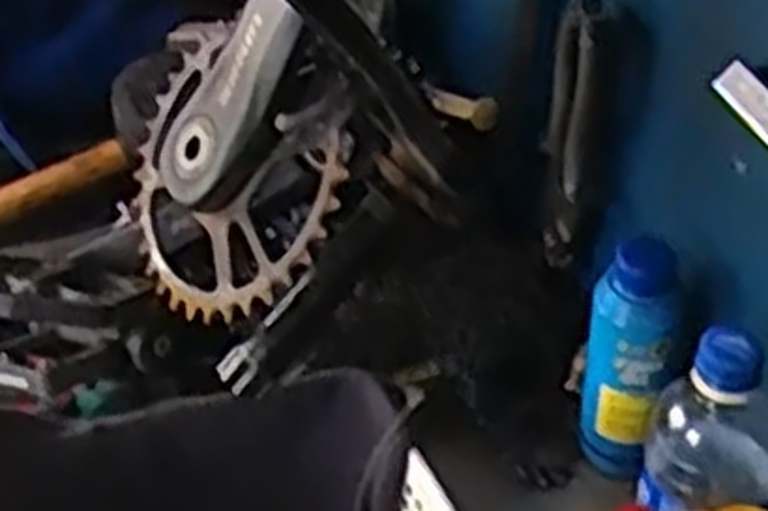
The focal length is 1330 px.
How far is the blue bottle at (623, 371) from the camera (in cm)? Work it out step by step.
Edge pixels: (648, 235), (612, 476)
True size ≈ 13.5 cm
Apparent size = √((648 − 612)² + (476 − 235)²) = 244 px
Distance from the camera = focal length × true size / apparent size = 1330 × 13.5 / 244 = 73.6 cm
